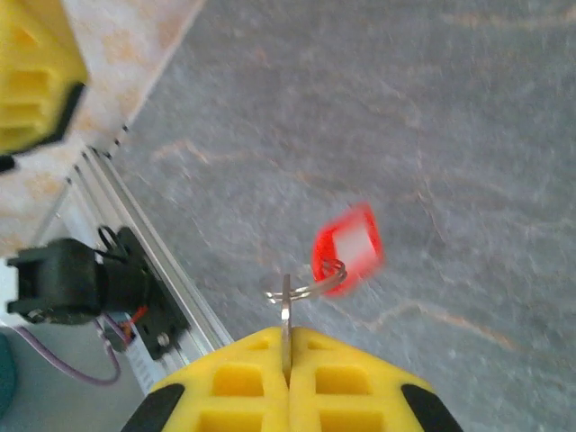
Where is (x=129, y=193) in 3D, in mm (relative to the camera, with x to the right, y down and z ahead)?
(-250, -29, 538)

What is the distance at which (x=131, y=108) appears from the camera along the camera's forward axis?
2.104ft

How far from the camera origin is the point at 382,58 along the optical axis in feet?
1.14

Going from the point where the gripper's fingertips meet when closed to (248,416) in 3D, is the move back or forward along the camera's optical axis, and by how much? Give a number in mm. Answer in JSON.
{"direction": "back", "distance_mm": 34}

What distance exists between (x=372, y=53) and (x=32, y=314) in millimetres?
424

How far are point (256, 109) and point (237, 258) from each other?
0.18 m

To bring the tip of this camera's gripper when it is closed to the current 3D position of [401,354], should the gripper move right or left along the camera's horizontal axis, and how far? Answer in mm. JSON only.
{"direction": "right", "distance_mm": 91}

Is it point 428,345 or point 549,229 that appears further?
point 428,345

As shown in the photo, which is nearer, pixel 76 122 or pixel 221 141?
pixel 221 141

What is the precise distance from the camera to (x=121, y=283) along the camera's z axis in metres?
0.42

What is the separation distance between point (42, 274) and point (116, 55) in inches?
15.45

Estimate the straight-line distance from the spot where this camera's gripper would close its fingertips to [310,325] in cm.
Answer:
25.8

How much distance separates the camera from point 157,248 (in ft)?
1.56

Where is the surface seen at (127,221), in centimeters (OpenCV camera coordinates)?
(-24.5, 1.3, 52.3)

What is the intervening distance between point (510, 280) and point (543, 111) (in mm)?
132

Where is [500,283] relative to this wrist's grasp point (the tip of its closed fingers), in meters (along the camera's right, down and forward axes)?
(0.157, 0.018, 0.170)

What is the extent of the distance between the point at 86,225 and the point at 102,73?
0.832 ft

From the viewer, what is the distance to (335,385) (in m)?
0.07

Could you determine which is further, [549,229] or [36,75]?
[549,229]

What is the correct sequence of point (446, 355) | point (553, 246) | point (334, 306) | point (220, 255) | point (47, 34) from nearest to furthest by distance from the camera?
point (47, 34) < point (553, 246) < point (446, 355) < point (334, 306) < point (220, 255)

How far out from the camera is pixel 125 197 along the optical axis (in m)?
0.54

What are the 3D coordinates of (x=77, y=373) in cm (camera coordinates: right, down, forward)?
(-23.1, 17.4, 37.6)

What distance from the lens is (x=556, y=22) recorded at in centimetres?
27.4

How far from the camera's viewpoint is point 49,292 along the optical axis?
1.135 feet

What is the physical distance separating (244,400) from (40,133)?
0.10 meters

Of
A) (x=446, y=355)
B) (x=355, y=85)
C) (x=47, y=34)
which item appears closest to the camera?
(x=47, y=34)

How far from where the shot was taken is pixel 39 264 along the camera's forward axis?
1.161ft
